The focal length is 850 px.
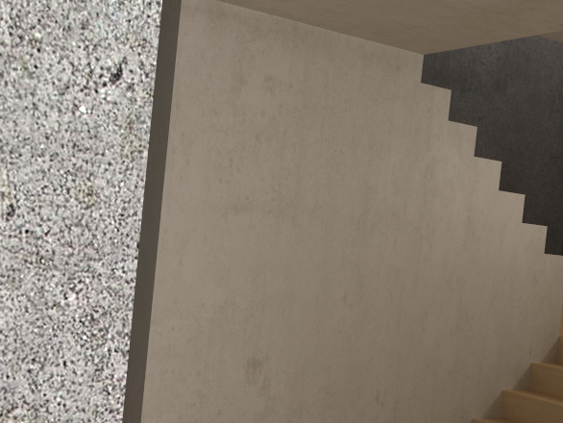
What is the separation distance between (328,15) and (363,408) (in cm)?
218

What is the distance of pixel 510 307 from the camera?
220 inches

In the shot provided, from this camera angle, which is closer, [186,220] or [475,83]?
[186,220]

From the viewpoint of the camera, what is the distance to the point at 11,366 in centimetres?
46

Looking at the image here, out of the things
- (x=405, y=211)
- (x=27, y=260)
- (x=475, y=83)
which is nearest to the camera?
(x=27, y=260)

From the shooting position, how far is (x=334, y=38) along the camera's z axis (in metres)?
4.69

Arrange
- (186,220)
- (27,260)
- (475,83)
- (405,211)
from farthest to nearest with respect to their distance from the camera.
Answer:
(475,83) > (405,211) > (186,220) > (27,260)

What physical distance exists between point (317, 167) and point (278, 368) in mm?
1099

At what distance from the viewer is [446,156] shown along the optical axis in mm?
5209

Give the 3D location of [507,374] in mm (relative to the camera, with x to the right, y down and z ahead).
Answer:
(1456, 1056, 5614)

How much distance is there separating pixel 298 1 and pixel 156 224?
1.26m

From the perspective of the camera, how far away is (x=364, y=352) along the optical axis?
4892 mm

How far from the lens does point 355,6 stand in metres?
4.17

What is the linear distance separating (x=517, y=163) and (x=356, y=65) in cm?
249

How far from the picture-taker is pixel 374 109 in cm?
487

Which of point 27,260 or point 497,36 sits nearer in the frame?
point 27,260

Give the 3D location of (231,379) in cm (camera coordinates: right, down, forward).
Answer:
(-26, 87, 436)

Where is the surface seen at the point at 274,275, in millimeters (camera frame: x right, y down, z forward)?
(-39, 338, 4503)

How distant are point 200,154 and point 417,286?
5.47ft

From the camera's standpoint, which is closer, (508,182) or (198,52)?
(198,52)

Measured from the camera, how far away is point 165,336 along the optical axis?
413 centimetres

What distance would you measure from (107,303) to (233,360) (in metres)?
3.94

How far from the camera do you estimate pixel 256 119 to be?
441cm
